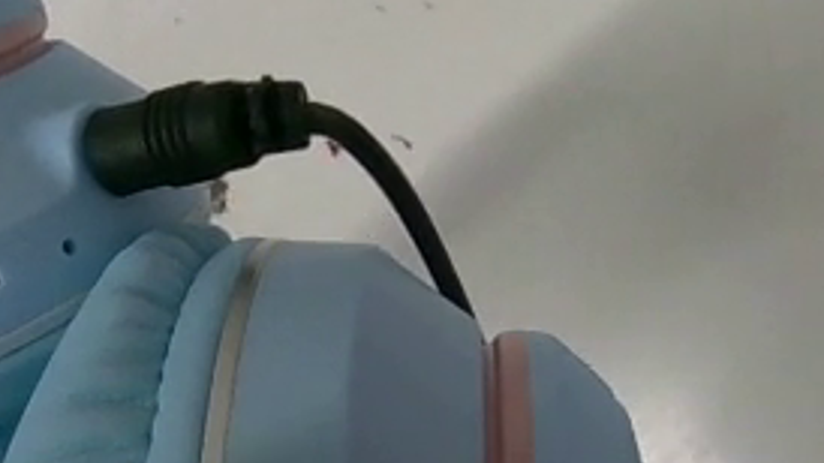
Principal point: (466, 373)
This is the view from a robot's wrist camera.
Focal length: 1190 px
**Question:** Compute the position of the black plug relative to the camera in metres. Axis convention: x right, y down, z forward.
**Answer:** [-0.027, -0.023, 0.115]

